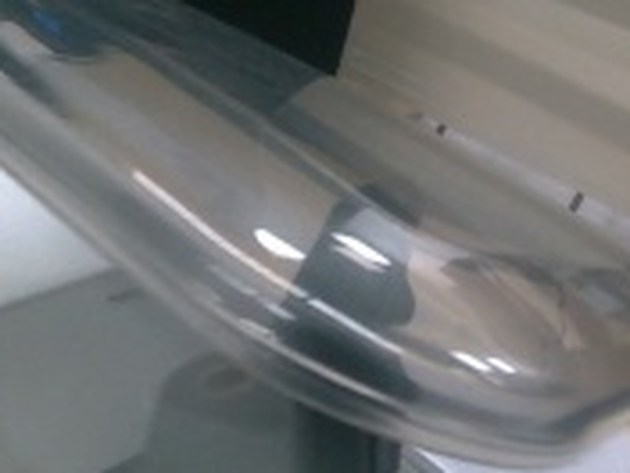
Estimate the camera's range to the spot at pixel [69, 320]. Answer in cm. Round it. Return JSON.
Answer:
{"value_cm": 32}
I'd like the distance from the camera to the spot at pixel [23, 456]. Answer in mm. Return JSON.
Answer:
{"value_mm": 262}
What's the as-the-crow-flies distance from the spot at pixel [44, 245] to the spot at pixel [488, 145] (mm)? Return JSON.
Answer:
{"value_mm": 1370}
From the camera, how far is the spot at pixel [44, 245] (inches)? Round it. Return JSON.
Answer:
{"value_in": 13}
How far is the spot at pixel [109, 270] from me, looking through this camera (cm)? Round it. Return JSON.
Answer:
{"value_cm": 35}
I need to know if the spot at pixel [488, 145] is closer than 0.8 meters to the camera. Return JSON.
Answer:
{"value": false}
